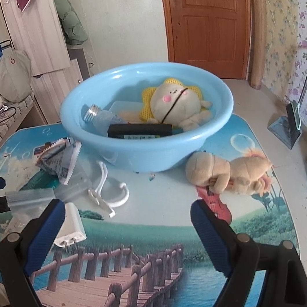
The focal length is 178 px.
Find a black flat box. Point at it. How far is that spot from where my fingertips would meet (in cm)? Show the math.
Where the fingertips would meet: at (129, 200), depth ≈ 12.9 cm
Black flat box: at (140, 131), depth ≈ 23.1 cm
Ahead = object depth − fingertip depth = 23.1 − 12.9 = 10.2 cm
Right of the fingertips ≈ 1.5 cm
Down from the fingertips ≈ -6.2 cm
Straight-line distance = √(ahead² + right² + down²) = √(10.2² + 1.5² + (-6.2)²) = 12.0 cm
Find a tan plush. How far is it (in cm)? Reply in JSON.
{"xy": [228, 173], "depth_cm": 18.3}
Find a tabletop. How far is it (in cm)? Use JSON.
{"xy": [158, 228], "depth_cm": 19.1}
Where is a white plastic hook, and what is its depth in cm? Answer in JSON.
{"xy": [101, 202], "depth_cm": 21.1}
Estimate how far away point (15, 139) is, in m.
0.39
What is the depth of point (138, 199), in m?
0.23
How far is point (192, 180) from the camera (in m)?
0.21
